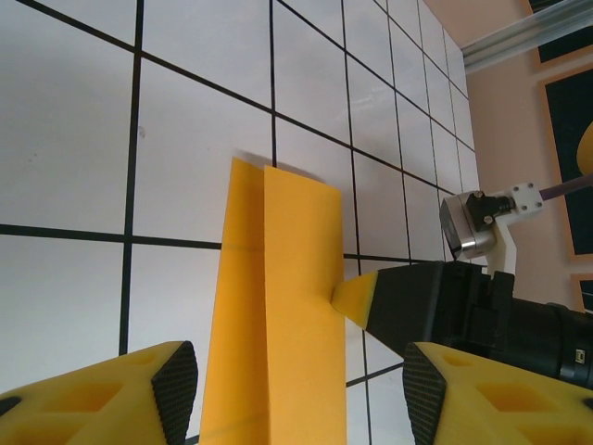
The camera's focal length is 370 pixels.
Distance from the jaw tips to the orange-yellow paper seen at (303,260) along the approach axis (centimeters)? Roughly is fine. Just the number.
14
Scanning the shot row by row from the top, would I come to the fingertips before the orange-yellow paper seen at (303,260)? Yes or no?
No
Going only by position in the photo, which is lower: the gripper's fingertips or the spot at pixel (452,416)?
The spot at pixel (452,416)
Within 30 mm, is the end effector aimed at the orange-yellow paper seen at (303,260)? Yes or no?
No
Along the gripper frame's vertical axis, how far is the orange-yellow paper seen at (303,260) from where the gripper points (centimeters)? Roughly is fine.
6 down
